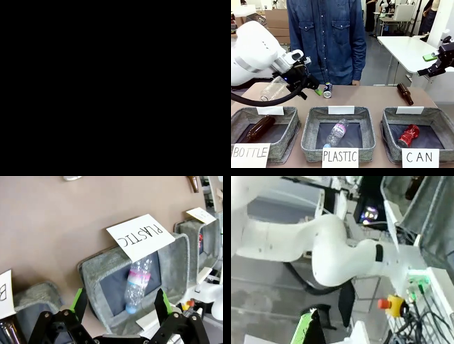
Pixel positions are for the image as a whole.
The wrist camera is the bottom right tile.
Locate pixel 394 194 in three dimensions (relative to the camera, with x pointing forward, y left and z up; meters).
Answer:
(0.921, -0.154, 0.200)

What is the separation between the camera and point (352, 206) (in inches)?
89.65

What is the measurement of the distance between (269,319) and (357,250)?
295.8 centimetres

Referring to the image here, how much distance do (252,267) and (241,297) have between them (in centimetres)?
54.9

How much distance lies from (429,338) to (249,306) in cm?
309.3

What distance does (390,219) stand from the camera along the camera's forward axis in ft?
2.60

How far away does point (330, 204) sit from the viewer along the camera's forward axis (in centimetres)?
221.4

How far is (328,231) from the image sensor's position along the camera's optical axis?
91.9 cm

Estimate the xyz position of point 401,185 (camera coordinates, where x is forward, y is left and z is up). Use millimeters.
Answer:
(931, -181, 233)

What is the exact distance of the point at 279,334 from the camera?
3.53m

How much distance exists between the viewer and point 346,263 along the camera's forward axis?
920 mm

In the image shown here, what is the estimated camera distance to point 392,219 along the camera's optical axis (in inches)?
30.38

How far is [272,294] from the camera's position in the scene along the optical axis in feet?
12.90

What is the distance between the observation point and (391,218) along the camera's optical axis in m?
0.79

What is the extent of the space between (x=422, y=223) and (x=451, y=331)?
0.34 metres

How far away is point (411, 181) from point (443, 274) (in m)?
0.38

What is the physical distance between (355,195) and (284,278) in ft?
8.05

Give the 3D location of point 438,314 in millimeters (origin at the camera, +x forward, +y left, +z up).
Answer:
(901, -289, -169)
